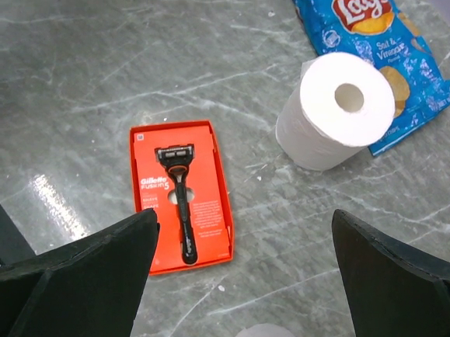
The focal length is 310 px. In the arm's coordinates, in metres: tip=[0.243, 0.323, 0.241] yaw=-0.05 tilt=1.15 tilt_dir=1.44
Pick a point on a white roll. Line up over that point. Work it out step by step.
White roll: pixel (339, 111)
Spot straight below the gripper: (218, 242)
Error right in the picture ≈ 0.117 m
Error up in the picture ≈ 0.134 m
Picture right, in the arm's axes = (cos(yaw), sin(yaw)) = (cos(-0.05), sin(-0.05)) = (0.999, -0.050)
Picture up, in the arm's axes = (-sin(yaw), cos(yaw)) = (0.050, 0.999)
Move = error right · picture right + error up · picture up = 0.117 · (0.999, -0.050) + 0.134 · (0.050, 0.999) = (0.124, 0.128) m
Target = tip + move = (0.243, 0.323) + (0.124, 0.128) = (0.367, 0.451) m
Distance to move = √(0.124² + 0.128²) = 0.178 m
Already lined up (within 0.02 m)? 0.178 ≥ 0.02, so no
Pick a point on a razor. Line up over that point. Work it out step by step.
Razor: pixel (175, 158)
Spot straight below the gripper: (218, 242)
Error right in the picture ≈ -0.056 m
Error up in the picture ≈ 0.098 m
Picture right, in the arm's axes = (cos(yaw), sin(yaw)) = (cos(-0.05), sin(-0.05)) = (0.999, -0.050)
Picture up, in the arm's axes = (-sin(yaw), cos(yaw)) = (0.050, 0.999)
Move = error right · picture right + error up · picture up = -0.056 · (0.999, -0.050) + 0.098 · (0.050, 0.999) = (-0.051, 0.101) m
Target = tip + move = (0.243, 0.323) + (-0.051, 0.101) = (0.192, 0.424) m
Distance to move = √((-0.051)² + 0.101²) = 0.113 m
Already lined up (within 0.02 m)? 0.113 ≥ 0.02, so no
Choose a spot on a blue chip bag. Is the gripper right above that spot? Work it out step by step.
Blue chip bag: pixel (365, 26)
Spot straight below the gripper: (218, 242)
Error right in the picture ≈ 0.198 m
Error up in the picture ≈ 0.309 m
Picture right, in the arm's axes = (cos(yaw), sin(yaw)) = (cos(-0.05), sin(-0.05)) = (0.999, -0.050)
Picture up, in the arm's axes = (-sin(yaw), cos(yaw)) = (0.050, 0.999)
Move = error right · picture right + error up · picture up = 0.198 · (0.999, -0.050) + 0.309 · (0.050, 0.999) = (0.213, 0.299) m
Target = tip + move = (0.243, 0.323) + (0.213, 0.299) = (0.456, 0.622) m
Distance to move = √(0.213² + 0.299²) = 0.367 m
Lined up (within 0.02 m)? 0.367 ≥ 0.02, so no
